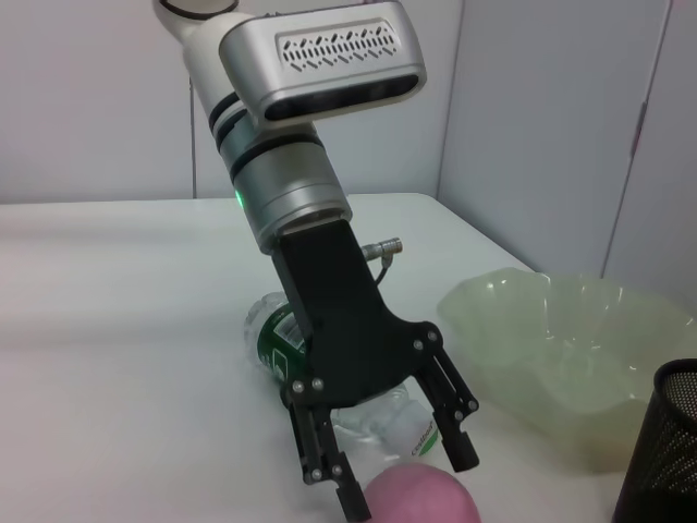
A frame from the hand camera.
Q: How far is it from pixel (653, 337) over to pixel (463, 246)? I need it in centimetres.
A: 28.5 cm.
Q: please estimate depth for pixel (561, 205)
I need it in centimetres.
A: 70.3 cm.
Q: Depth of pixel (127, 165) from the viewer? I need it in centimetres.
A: 85.1 cm.
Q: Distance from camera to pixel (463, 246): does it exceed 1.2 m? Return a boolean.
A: False
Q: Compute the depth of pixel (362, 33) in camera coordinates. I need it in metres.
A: 0.289 m.
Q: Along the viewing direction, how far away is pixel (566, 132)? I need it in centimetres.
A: 68.8 cm.
